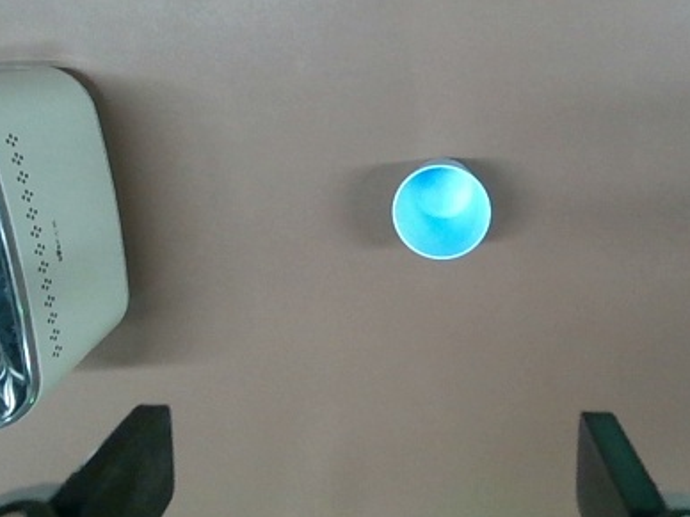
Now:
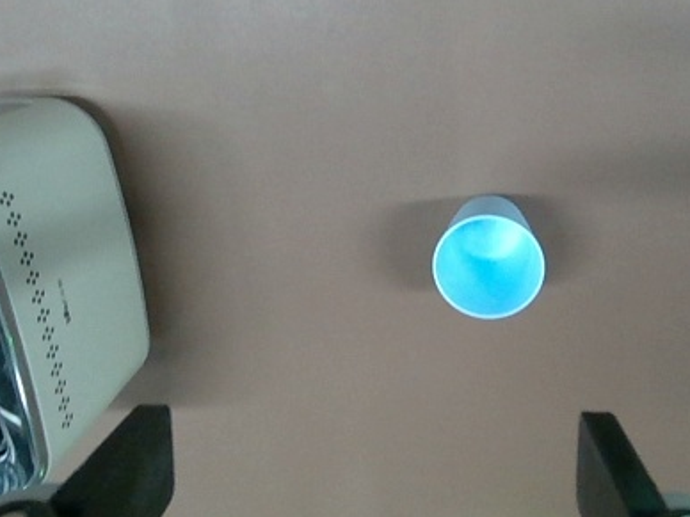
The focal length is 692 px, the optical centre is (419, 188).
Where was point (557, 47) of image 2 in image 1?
[501, 26]
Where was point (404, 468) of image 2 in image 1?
[366, 419]
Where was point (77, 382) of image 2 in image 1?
[66, 317]
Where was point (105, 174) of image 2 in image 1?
[94, 136]
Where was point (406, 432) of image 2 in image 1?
[367, 384]
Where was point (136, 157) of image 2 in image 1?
[121, 124]
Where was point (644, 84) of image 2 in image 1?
[576, 59]
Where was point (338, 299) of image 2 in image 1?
[306, 256]
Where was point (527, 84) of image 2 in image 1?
[475, 58]
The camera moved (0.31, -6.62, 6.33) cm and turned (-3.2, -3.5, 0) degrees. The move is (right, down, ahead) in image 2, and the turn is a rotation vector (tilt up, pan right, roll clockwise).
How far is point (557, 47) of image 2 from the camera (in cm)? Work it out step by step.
In image 1: (501, 26)
Lens distortion: small
Corrected for the turn = (501, 26) rotated by (3.2, 3.5, 0) degrees = (546, -17)
Shift in y = -17 − 47 = -64 px
Pixels from centre = -17 − 188 = -205 px
Depth = (focal length × move down − pixels from centre × move ahead) ÷ shift = (692 × (-6.62) − (-205) × 6.33) ÷ (-64) = (-4581.04 − (-1297.65)) ÷ (-64) = -3283.39 ÷ (-64) = 51.3 cm
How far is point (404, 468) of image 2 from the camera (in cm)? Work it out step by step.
In image 1: (366, 419)
Lens distortion: small
Corrected for the turn = (366, 419) rotated by (3.2, 3.5, 0) degrees = (409, 376)
Shift in y = 376 − 468 = -92 px
Pixels from centre = 376 − 188 = 188 px
Depth = (focal length × move down − pixels from centre × move ahead) ÷ shift = (692 × (-6.62) − 188 × 6.33) ÷ (-92) = (-4581.04 − 1190.04) ÷ (-92) = -5771.08 ÷ (-92) = 62.7 cm
